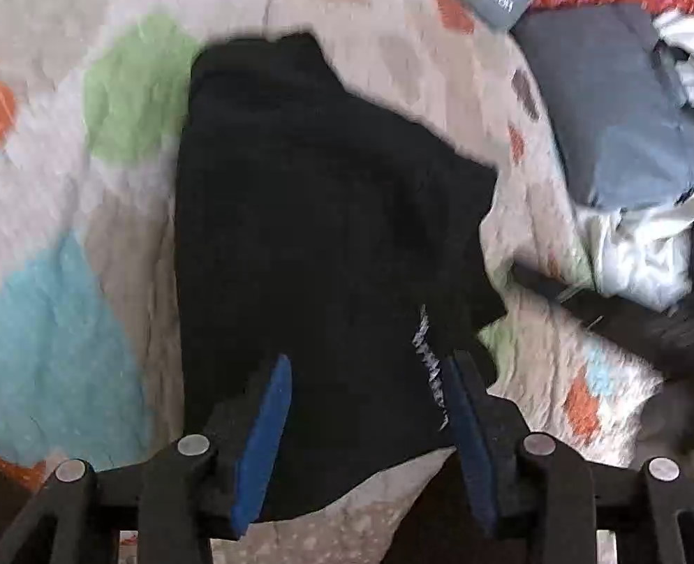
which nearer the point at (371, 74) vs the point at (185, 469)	The point at (185, 469).
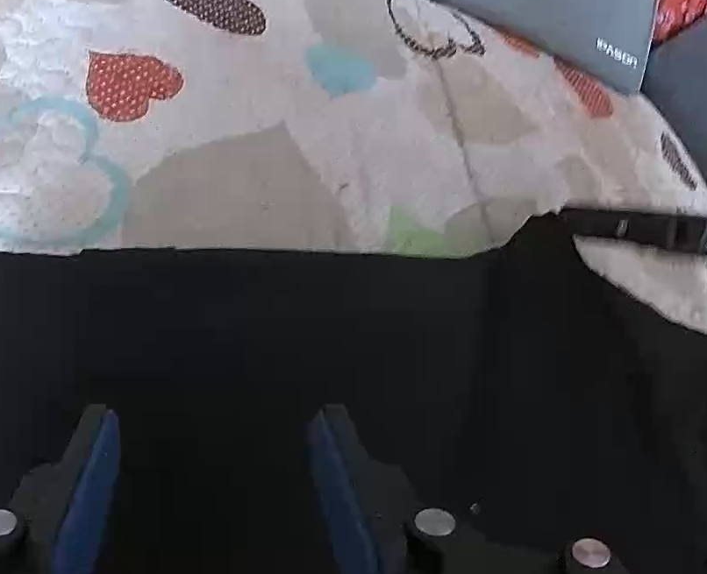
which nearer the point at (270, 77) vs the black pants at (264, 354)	The black pants at (264, 354).
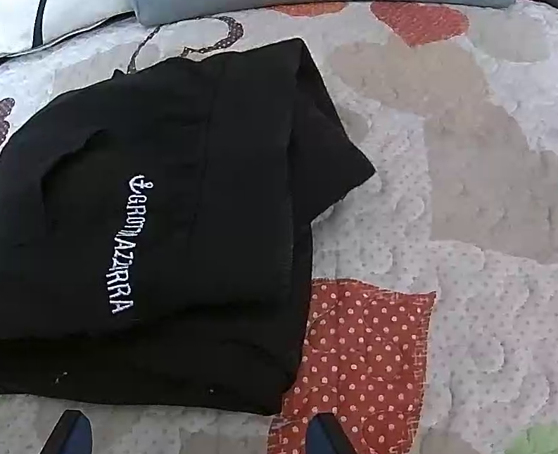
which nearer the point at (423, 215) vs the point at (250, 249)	The point at (250, 249).
